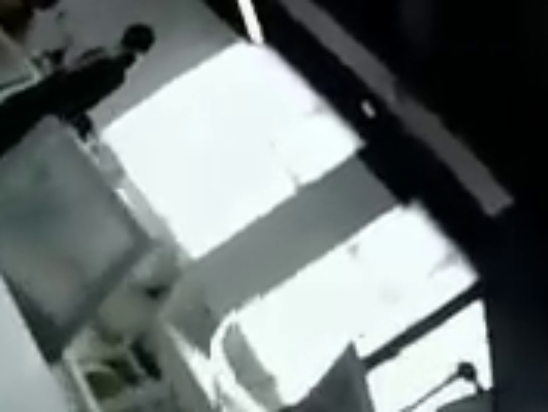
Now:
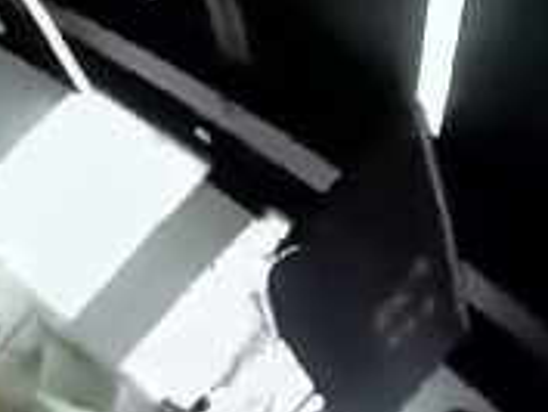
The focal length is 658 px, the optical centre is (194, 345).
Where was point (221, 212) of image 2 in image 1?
[366, 190]
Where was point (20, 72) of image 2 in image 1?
[193, 9]
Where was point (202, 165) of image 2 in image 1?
[357, 139]
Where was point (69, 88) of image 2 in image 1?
[240, 35]
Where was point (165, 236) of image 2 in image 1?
[306, 201]
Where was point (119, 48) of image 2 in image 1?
[301, 5]
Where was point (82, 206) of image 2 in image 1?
[231, 152]
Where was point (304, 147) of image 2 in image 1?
[468, 146]
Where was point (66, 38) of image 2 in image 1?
out of view
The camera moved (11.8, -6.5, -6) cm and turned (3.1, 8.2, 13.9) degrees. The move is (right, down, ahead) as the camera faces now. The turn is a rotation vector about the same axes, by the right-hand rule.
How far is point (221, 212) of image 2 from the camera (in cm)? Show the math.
Match in image 1: (366, 190)
Lens distortion: too large to triangulate
Estimated depth ≈ 453.9 cm
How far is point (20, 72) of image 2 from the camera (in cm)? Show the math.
Match in image 1: (193, 9)
Lens distortion: too large to triangulate
Estimated depth ≈ 501.6 cm
